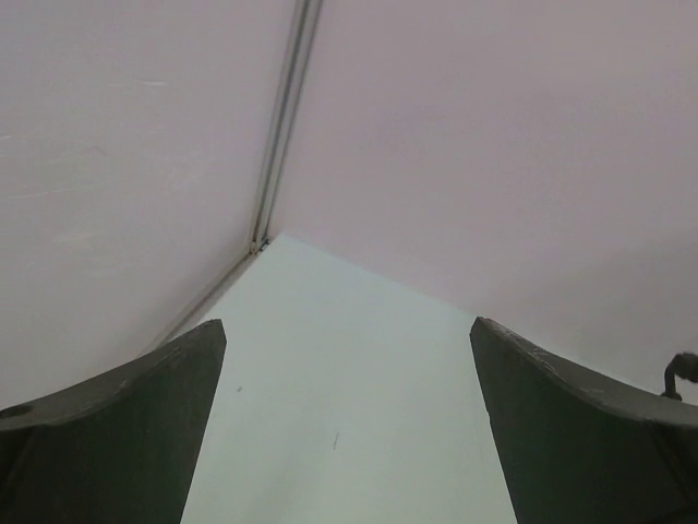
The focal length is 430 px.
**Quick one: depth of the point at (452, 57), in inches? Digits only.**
24.9

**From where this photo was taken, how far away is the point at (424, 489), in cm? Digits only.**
51.5

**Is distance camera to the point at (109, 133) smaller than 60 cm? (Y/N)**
Y.

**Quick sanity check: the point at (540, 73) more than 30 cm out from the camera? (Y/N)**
Y.

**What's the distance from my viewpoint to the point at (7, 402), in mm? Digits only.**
390

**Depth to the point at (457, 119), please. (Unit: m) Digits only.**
0.674

